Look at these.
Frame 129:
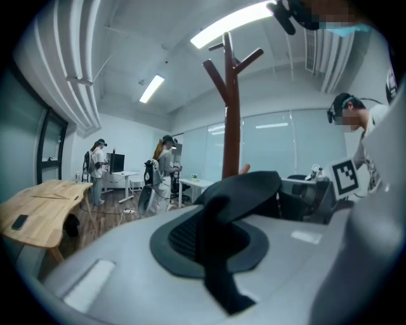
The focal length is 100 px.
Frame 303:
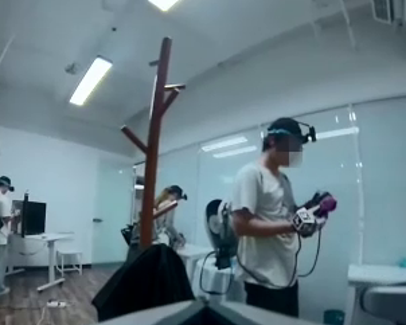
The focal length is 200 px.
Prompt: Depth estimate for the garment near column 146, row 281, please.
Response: about 0.39m

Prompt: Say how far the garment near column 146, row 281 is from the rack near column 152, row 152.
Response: about 0.34m

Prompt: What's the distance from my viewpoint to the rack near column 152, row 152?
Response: about 0.56m

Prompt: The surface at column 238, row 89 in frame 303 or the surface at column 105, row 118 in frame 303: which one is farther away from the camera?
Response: the surface at column 105, row 118 in frame 303

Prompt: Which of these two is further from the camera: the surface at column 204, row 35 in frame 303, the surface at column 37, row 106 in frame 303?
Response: the surface at column 37, row 106 in frame 303

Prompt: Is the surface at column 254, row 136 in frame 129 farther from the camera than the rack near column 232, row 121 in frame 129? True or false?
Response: true

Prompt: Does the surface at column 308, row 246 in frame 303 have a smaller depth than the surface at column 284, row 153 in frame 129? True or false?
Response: false

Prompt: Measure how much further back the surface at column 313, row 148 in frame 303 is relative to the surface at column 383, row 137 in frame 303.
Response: about 0.50m

